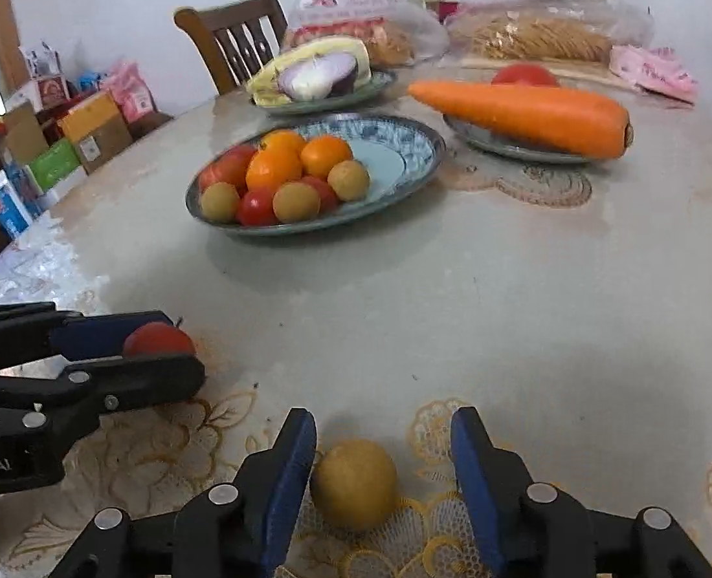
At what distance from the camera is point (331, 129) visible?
1.042ft

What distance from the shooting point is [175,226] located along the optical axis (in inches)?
10.24

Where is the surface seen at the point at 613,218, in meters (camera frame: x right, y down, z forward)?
(0.155, -0.046, 0.202)

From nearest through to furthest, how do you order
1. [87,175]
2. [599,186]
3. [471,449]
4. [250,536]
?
[250,536]
[471,449]
[599,186]
[87,175]

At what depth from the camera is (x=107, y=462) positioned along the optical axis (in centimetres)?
13.1

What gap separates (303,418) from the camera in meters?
0.109

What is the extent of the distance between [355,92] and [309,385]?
0.363 metres

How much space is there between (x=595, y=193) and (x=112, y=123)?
1.916m

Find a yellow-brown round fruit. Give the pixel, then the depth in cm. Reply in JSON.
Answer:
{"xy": [354, 485], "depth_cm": 9.7}

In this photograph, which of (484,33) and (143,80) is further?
(143,80)

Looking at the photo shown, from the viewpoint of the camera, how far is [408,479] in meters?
0.115

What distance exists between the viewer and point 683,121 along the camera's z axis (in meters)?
0.348

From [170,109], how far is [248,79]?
94.9 cm

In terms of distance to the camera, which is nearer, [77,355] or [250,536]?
[250,536]

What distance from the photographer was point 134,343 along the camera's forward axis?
141 millimetres

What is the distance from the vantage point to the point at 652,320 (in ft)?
0.470

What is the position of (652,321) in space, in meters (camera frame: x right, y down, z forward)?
(0.133, 0.012, 0.143)

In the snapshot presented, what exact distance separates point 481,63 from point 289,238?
1.580 ft
